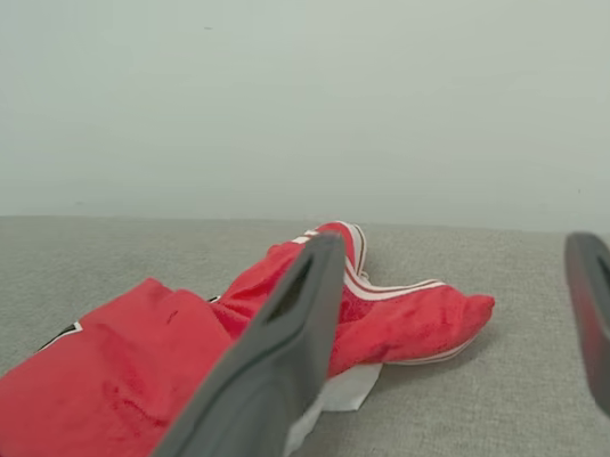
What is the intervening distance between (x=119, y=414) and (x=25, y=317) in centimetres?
23.0

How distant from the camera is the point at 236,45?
655mm

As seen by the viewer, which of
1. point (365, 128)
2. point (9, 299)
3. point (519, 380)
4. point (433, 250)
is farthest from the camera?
point (365, 128)

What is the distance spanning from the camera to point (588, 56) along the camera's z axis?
1.663 ft

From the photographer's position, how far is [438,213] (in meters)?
0.65

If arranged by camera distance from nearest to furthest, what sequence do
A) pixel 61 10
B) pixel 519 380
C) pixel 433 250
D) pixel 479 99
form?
1. pixel 519 380
2. pixel 433 250
3. pixel 479 99
4. pixel 61 10

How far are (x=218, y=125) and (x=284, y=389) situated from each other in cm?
65.4

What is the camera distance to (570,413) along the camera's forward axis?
27.0 cm

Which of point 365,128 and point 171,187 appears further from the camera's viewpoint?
point 171,187

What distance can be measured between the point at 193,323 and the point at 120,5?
534 millimetres

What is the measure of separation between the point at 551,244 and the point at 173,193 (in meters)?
0.52

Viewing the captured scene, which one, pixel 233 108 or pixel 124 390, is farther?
pixel 233 108

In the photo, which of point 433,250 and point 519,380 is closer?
point 519,380

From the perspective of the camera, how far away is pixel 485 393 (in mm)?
294

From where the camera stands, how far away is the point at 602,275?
3.32 inches

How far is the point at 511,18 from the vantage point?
0.52 meters

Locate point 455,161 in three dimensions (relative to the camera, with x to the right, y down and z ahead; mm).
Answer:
(169, -78, 614)

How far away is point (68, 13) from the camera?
722 mm

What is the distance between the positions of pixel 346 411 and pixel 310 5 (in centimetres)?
44.6

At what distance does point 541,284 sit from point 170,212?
0.56m

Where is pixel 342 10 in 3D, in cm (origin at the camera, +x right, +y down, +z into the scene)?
(3.9, -22.9, 58.7)

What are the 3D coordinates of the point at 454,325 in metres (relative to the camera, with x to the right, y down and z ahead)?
(0.083, 0.055, 0.306)

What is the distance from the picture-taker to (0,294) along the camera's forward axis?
1.635 ft
